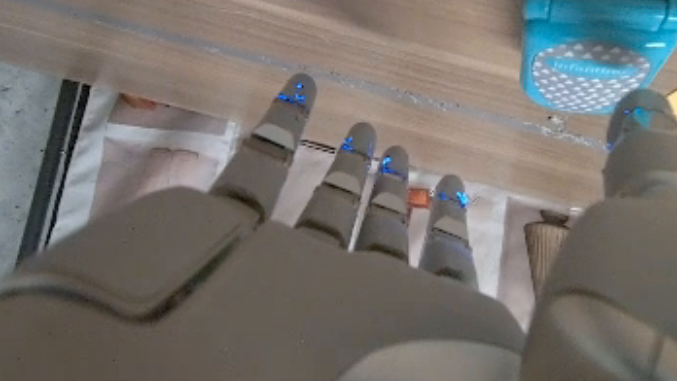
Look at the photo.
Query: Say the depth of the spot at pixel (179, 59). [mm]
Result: It's roughly 382 mm from the lens.
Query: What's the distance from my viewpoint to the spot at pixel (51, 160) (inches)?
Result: 23 in.
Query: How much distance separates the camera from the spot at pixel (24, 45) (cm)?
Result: 49 cm, roughly.
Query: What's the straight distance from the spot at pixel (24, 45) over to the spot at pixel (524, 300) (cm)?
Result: I'd say 62 cm.
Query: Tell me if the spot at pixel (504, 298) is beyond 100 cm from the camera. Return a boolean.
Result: false
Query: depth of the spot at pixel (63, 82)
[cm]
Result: Depth: 60 cm.
